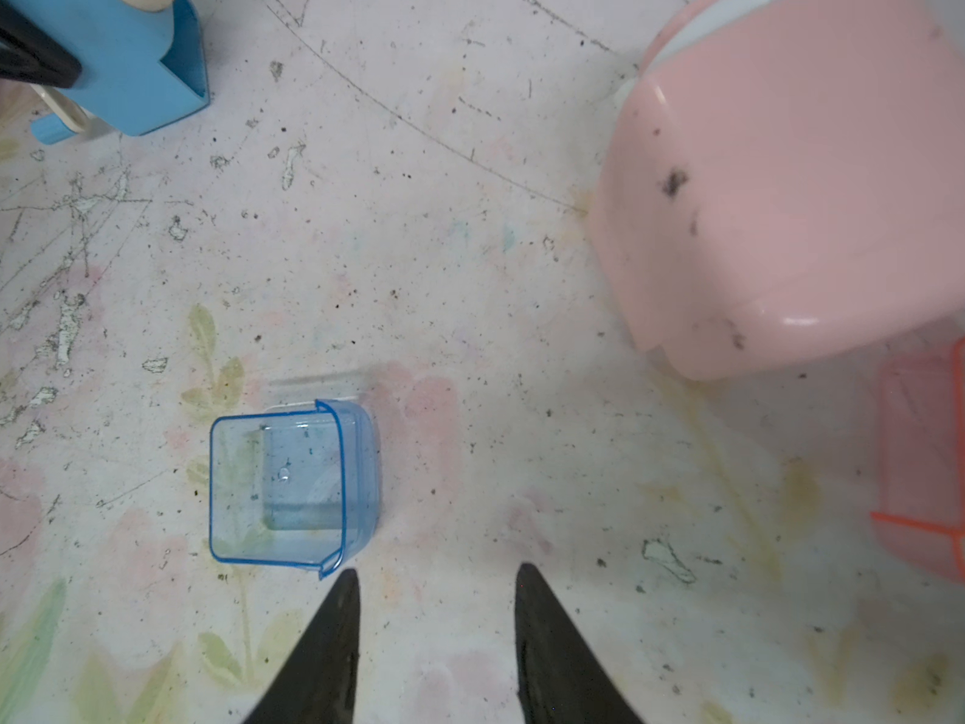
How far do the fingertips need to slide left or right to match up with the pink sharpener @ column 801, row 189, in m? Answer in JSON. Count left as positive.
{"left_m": -0.067}
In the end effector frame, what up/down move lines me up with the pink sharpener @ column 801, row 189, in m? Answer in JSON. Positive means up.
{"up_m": 0.080}
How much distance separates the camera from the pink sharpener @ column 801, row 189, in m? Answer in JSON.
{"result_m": 0.075}
